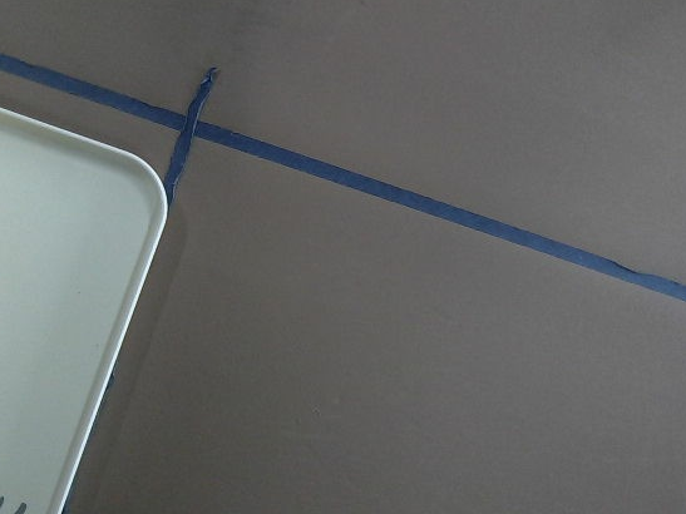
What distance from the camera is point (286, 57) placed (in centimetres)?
36.8

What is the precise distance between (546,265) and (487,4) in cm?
17.5

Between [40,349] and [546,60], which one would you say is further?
[546,60]

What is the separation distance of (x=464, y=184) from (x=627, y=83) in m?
0.13

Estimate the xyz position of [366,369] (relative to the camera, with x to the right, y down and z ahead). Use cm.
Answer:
(1.5, 7.2, 37.2)

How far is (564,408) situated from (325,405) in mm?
158

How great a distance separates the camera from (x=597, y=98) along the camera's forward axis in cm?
38.8

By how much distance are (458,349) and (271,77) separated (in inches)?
8.29

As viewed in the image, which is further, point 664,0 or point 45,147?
point 664,0

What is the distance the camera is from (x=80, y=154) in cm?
35.2

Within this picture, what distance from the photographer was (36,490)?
1.142 feet

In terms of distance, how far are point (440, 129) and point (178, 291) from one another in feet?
0.64

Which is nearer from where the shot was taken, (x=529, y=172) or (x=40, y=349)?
(x=40, y=349)

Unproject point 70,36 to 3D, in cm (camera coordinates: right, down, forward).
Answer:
(-16.6, -13.4, 35.4)

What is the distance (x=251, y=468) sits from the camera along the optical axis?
1.196 ft

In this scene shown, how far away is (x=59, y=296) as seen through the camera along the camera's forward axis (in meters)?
0.35

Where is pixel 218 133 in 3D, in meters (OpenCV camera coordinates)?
(-0.077, -0.077, 0.363)

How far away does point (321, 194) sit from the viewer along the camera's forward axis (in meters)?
0.37

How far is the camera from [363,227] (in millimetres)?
372

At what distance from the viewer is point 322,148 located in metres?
0.37

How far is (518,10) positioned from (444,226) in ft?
0.49
